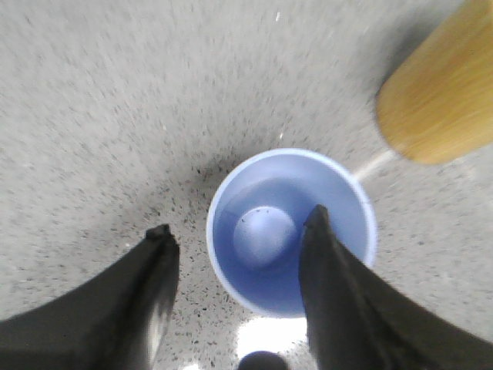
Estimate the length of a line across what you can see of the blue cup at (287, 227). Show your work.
Physical size ≈ 7.6 cm
Edge pixels: (219, 279), (353, 178)
Size in the image = √((353 − 219)² + (279 − 178)²) = 168 px
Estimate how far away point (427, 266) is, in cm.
27.6
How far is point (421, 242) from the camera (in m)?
0.279
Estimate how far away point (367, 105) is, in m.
0.300
